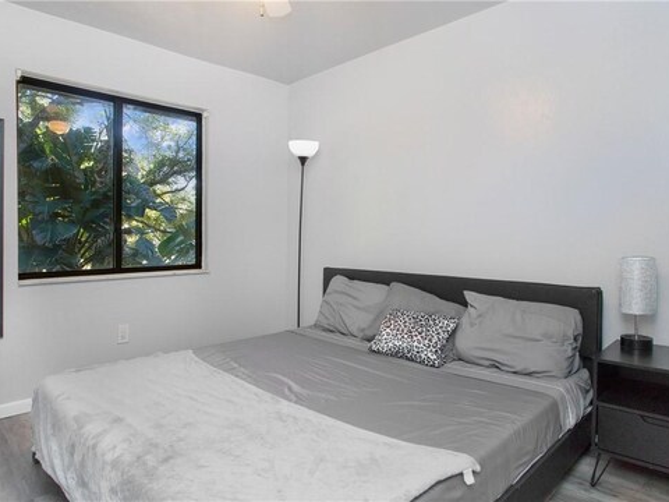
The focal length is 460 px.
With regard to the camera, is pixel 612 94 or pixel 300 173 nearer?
pixel 612 94

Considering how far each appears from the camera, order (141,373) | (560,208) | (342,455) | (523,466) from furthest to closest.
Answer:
(560,208) → (141,373) → (523,466) → (342,455)

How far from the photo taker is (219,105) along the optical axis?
3765 mm

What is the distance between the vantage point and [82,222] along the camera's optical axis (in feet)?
10.6

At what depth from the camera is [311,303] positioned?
4073 mm

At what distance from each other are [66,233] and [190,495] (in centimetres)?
256

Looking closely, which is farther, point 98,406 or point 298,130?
point 298,130

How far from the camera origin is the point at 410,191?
330 cm

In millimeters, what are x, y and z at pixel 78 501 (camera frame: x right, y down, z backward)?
(-886, 866, -1586)

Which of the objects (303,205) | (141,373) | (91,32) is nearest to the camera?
(141,373)

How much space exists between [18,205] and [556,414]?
325 centimetres

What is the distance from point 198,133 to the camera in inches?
149

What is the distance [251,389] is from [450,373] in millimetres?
998

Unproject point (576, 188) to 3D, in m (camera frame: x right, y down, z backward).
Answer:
(1.32, -0.34, -2.52)

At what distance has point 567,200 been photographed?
2.55 metres

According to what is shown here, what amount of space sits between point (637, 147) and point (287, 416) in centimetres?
213

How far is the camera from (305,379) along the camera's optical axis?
7.08 ft

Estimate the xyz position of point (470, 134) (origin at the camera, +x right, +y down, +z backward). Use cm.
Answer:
(87, -75, -295)

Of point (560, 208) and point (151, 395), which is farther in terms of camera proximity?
point (560, 208)

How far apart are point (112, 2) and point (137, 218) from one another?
1.46 m

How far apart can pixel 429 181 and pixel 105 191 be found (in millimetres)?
2317

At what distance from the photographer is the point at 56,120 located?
3090mm

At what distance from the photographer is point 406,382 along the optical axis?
2147mm
